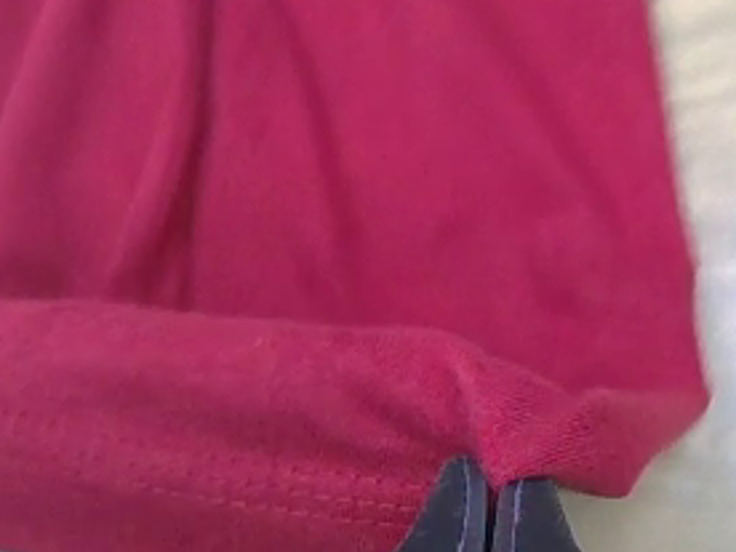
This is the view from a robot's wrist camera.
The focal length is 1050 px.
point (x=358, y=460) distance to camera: 16.2 centimetres
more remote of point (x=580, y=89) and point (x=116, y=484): point (x=580, y=89)
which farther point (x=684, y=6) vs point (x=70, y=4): point (x=70, y=4)
